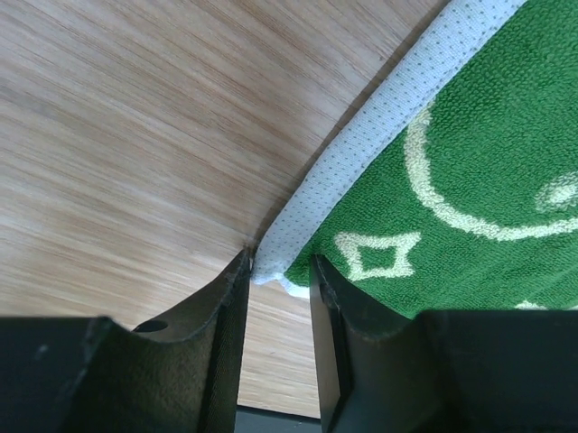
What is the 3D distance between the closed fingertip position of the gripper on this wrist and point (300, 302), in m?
0.035

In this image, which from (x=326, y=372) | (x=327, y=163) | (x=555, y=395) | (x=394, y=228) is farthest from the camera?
(x=394, y=228)

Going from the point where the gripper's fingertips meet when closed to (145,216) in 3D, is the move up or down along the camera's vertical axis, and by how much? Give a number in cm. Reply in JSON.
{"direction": "up", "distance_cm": 1.9}

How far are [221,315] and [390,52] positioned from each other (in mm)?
87

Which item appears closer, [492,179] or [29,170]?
[29,170]

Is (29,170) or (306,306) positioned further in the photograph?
(306,306)

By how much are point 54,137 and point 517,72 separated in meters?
0.145

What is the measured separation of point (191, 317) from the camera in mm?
81

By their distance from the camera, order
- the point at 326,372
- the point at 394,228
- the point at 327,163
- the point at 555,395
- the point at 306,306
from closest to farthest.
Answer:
the point at 555,395, the point at 326,372, the point at 327,163, the point at 394,228, the point at 306,306

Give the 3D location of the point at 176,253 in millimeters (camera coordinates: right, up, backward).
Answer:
(-46, -15, -145)

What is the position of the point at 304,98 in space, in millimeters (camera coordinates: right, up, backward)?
(5, 37, -109)

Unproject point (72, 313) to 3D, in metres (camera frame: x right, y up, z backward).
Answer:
(-0.100, -0.044, -0.162)

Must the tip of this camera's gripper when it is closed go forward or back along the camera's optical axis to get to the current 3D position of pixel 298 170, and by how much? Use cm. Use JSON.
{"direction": "back", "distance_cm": 2.4}

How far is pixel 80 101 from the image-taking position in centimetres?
10.2

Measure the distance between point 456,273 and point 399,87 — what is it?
3.97 inches

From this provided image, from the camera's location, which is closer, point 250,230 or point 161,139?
point 161,139

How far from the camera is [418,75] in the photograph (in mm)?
106

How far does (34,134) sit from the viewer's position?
107 mm

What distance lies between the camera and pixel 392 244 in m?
0.152

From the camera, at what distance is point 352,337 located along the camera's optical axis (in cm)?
6.7

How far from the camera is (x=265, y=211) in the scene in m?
0.136

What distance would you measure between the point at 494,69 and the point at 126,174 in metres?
0.123

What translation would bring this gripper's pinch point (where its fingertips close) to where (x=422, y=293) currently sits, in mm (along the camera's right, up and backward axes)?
(69, -19, -26)

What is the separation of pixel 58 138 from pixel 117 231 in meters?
0.040

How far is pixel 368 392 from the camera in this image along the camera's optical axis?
0.059 metres

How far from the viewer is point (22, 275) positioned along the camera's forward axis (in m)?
0.144
